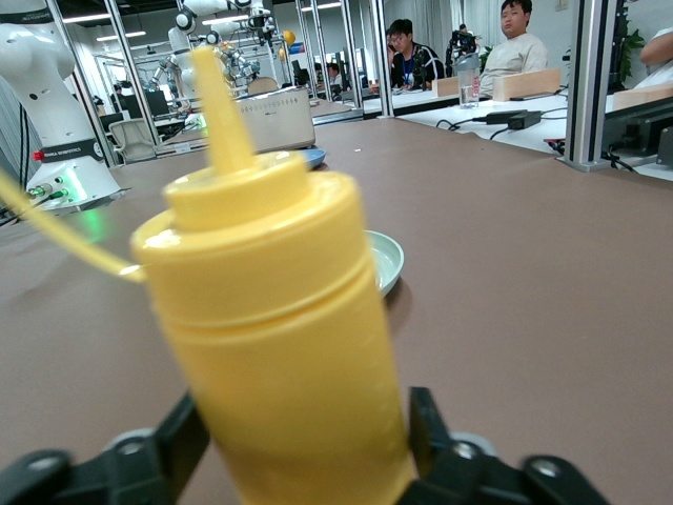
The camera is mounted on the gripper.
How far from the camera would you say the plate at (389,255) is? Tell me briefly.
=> Close to 42.1 cm.
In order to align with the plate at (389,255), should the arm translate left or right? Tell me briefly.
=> Hmm, right.
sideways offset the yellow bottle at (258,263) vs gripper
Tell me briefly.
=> That's 0.6 cm to the left.
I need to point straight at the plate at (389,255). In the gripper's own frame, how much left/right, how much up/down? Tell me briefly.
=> It's 6.5 cm to the right and 2.9 cm up.
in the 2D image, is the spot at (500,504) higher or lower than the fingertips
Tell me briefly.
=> In the 2D image, the spot at (500,504) appears lower than the fingertips.
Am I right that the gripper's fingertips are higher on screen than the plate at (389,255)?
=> No.
